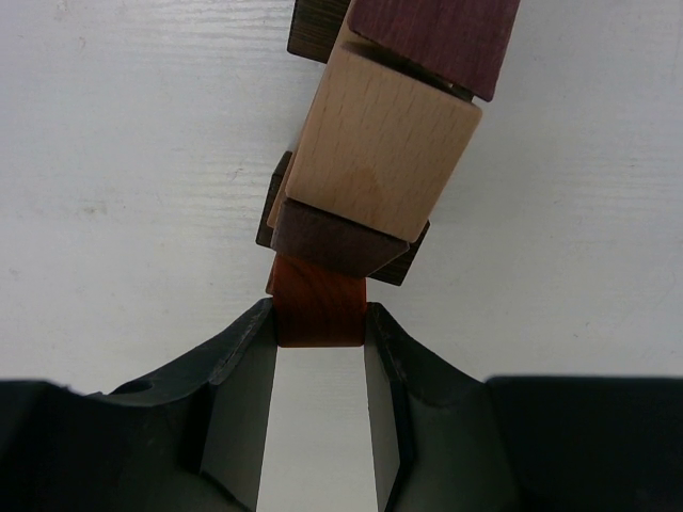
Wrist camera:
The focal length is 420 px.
> How far off is the spot at column 456, row 438 from whoever took this picture?
About 4.6 cm.
> Check whether the distance from the camera to the spot at column 284, row 54 exceeds 9 cm.
Yes.
> I'm wondering how far the spot at column 456, row 438 is from the spot at column 491, row 143.
About 14.5 cm.
> depth from camera for the spot at column 295, row 90
About 15.9 cm.
> Which is nearer in depth, the spot at column 16, row 24 or the spot at column 483, row 32?
The spot at column 483, row 32.
